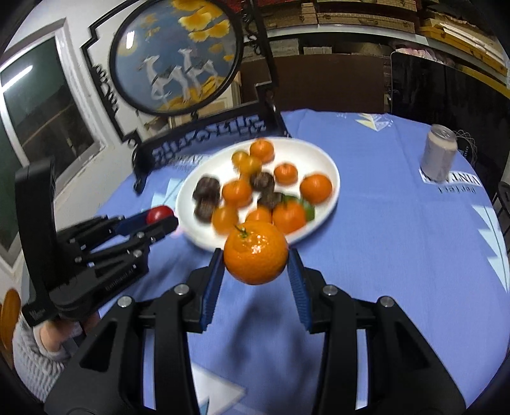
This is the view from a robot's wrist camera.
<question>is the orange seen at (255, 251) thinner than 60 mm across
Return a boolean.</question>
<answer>true</answer>
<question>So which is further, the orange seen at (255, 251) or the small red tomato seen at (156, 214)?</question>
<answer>the small red tomato</answer>
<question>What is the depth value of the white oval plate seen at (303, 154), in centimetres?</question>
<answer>33.4 cm</answer>
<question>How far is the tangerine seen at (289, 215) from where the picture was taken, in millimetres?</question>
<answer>223 mm</answer>
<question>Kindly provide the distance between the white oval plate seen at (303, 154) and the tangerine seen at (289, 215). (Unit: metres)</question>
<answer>0.156 m</answer>
